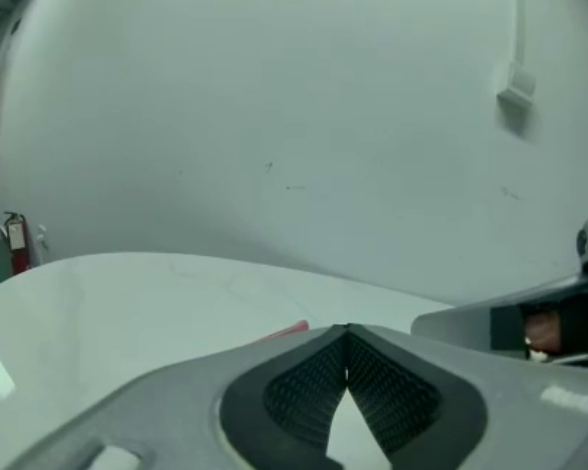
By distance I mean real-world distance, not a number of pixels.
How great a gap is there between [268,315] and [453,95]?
0.589m

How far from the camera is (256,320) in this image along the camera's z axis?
1.111ft

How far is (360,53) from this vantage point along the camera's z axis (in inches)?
14.92

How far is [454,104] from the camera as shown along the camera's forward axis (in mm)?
351

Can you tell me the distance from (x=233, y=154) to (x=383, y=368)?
1.720ft

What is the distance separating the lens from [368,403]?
8.6cm

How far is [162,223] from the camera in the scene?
0.600m

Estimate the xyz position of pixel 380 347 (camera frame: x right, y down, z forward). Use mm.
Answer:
(33, 47, 80)

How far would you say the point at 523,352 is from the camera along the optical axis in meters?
0.049

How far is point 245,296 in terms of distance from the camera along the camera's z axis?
39.2cm

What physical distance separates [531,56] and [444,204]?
508 millimetres

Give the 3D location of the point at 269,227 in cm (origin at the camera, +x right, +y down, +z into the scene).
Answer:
(-5.6, -1.7, 52.3)

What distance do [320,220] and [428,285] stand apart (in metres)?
0.309

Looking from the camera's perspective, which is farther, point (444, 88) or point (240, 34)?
point (240, 34)

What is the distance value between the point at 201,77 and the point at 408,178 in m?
0.566

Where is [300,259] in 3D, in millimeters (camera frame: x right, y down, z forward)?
(14, 58, 522)

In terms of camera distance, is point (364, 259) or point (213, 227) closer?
point (364, 259)

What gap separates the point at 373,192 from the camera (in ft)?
1.468

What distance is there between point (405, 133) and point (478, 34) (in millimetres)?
349

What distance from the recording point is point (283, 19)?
0.399 m
